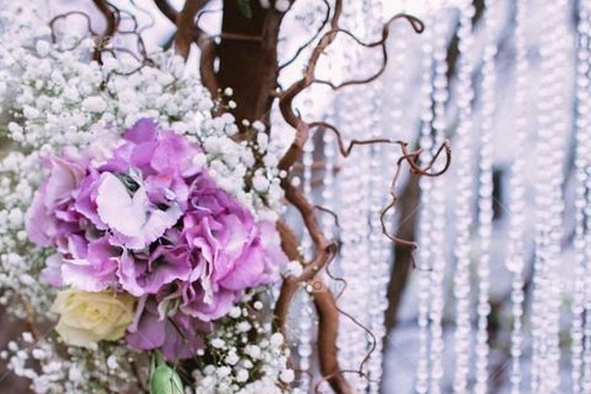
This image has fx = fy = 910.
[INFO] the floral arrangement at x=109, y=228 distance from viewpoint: 56.6 cm
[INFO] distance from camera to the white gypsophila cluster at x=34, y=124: 61.9 cm
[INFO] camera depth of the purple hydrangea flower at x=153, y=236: 56.2 cm
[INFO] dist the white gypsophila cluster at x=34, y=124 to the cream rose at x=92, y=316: 14.4 cm
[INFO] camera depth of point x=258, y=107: 70.0 cm
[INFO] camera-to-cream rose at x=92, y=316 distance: 58.3 cm
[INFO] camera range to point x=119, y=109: 61.2 cm
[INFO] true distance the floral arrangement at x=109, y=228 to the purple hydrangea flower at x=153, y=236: 2.9 cm
